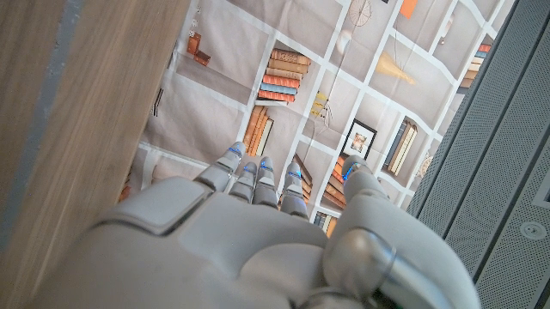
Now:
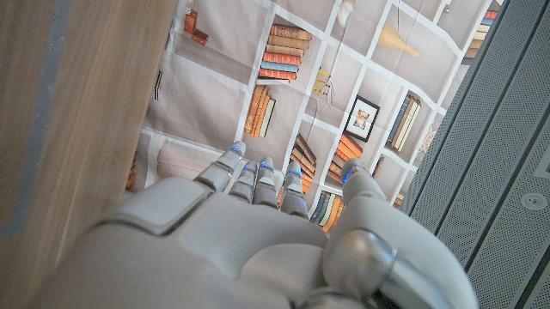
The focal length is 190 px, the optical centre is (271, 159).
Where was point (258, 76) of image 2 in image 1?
[257, 97]
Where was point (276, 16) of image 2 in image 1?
[277, 42]
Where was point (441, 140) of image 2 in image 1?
[439, 162]
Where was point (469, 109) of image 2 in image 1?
[467, 133]
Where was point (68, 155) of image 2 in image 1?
[59, 173]
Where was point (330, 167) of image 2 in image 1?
[326, 188]
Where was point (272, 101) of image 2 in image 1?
[270, 122]
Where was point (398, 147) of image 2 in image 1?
[394, 171]
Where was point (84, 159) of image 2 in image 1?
[76, 176]
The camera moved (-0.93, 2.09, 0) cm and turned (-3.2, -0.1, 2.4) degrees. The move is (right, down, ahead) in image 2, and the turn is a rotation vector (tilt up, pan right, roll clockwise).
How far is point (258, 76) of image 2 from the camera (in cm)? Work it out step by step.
In image 1: (257, 97)
Lens distortion: small, but non-square pixels can throw off triangulation
Estimated depth ≈ 48.7 cm
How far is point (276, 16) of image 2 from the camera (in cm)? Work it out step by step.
In image 1: (277, 42)
Lens distortion: small, but non-square pixels can throw off triangulation
Estimated depth ≈ 46.3 cm
